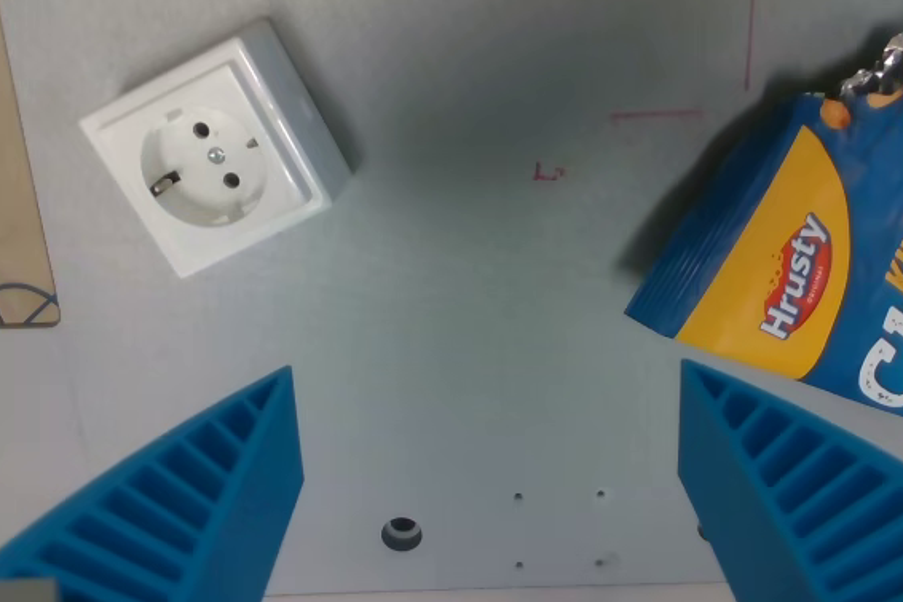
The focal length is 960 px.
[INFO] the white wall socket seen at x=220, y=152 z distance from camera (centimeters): 32.7
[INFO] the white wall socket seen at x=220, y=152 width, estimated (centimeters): 7.0
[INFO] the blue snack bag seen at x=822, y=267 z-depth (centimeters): 34.9
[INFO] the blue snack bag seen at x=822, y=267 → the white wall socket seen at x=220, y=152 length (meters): 0.215
